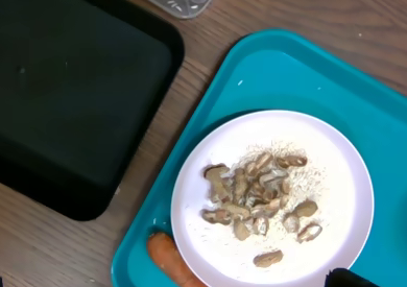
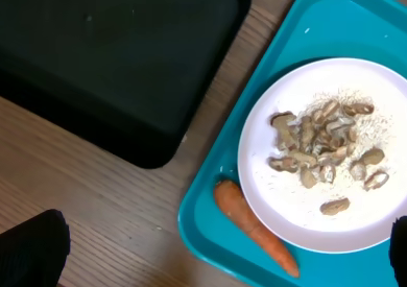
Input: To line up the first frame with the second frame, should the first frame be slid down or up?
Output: Up.
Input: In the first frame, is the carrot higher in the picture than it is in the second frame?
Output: No.
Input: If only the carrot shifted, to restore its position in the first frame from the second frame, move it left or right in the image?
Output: Left.
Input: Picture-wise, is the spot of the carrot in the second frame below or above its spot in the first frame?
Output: Above.
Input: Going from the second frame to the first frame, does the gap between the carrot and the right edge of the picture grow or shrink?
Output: Grow.
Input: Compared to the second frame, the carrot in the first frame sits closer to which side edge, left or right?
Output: Left.
